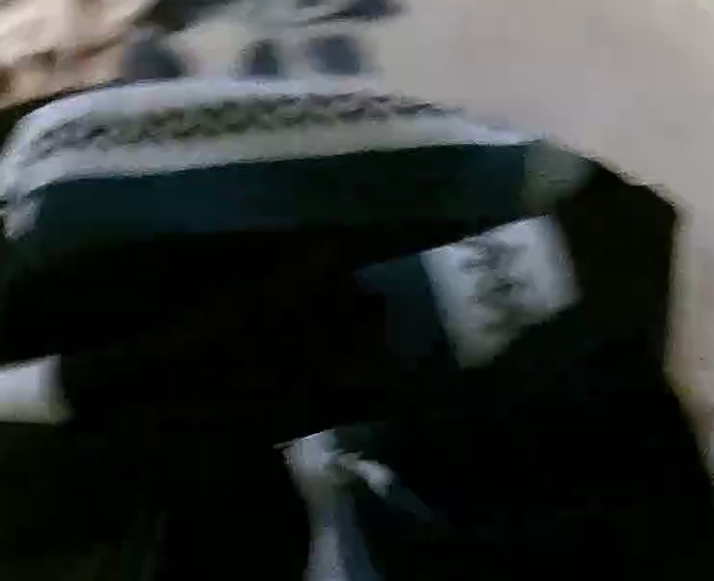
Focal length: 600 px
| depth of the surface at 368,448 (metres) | 0.116 |
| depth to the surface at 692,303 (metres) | 0.152 |
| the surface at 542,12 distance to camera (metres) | 0.168 |
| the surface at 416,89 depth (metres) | 0.158 |
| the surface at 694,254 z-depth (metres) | 0.155 |
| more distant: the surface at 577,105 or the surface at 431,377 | surface at 577,105 |
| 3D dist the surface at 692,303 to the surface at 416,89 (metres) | 0.098 |
